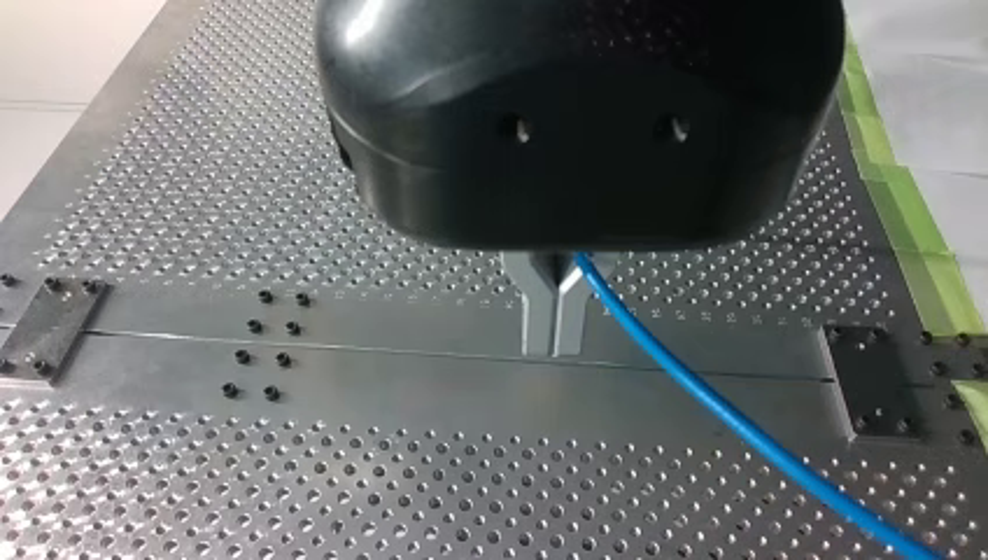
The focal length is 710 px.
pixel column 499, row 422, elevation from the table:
0.0 in.
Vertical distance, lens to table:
17.3 in.
